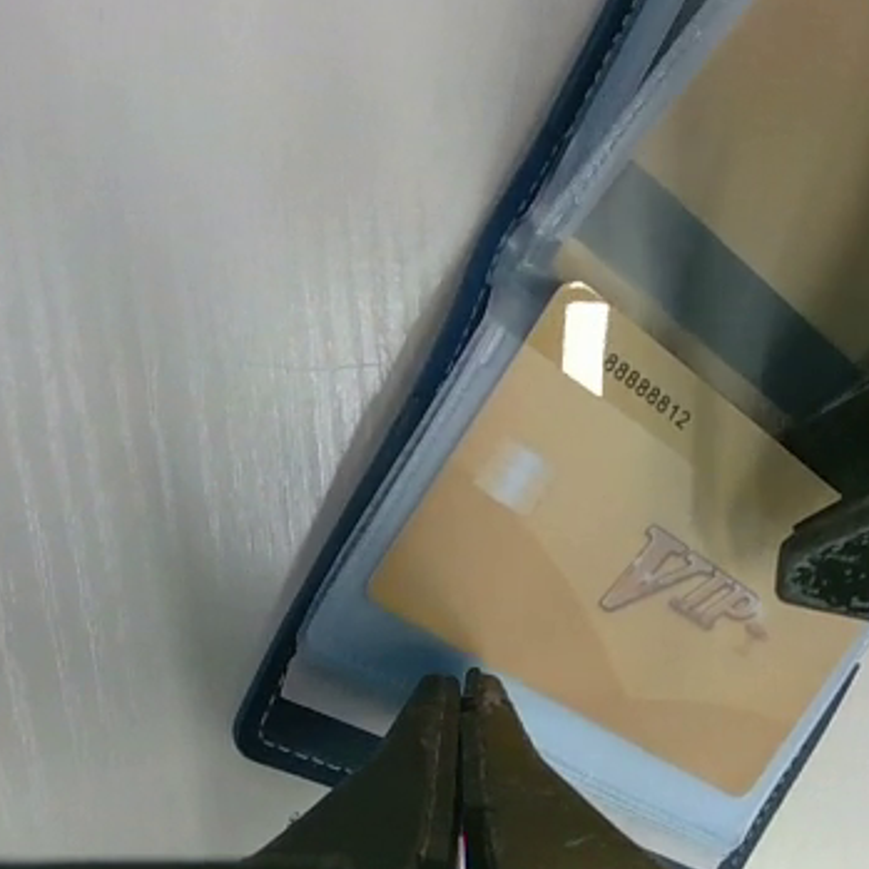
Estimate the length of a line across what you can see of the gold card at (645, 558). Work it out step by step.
Physical size ~ 5.3 cm
Endpoints: (554, 698), (740, 415)
Size in the image = sqrt((740 - 554)**2 + (698 - 415)**2) = 339 px
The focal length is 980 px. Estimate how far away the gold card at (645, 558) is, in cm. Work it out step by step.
Distance = focal length * physical size / size in the image = 980 * 5.3 / 339 = 15.3 cm
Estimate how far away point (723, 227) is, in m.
0.142
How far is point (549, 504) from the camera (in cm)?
14.3
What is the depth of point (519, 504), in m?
0.142
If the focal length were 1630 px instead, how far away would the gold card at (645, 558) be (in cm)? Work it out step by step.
Distance = focal length * physical size / size in the image = 1630 * 5.3 / 339 = 25.5 cm
